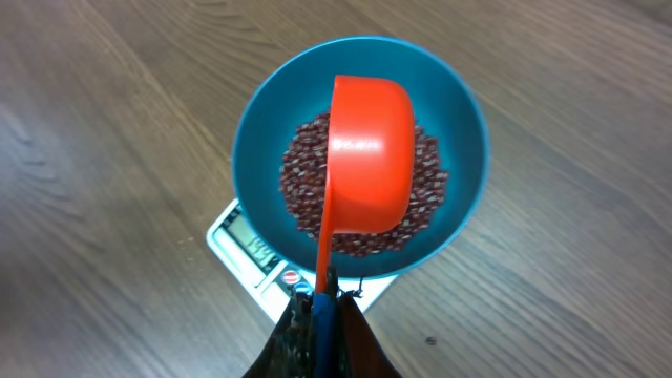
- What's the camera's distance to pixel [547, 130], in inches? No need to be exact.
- 12 inches.
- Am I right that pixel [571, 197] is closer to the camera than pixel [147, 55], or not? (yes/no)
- yes
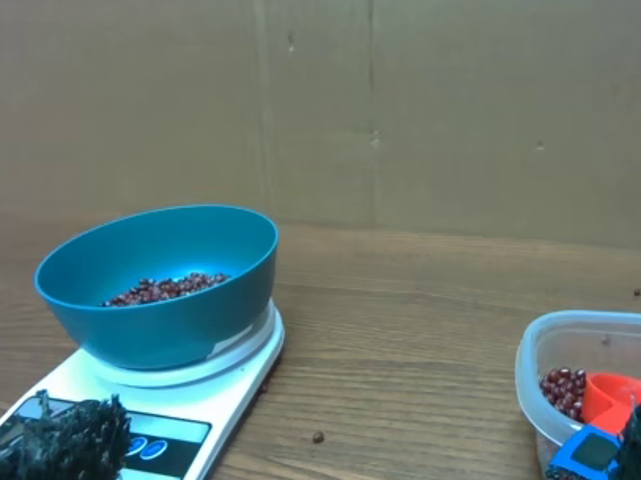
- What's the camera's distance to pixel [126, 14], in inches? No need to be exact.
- 26 inches.
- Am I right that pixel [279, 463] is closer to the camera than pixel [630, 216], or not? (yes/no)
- yes
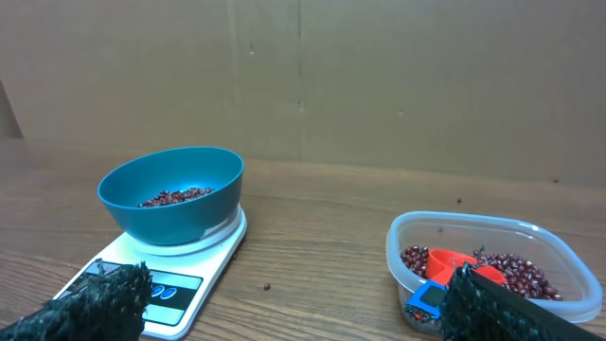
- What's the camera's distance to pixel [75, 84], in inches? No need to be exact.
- 29 inches.
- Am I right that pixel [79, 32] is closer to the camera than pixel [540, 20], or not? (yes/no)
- no
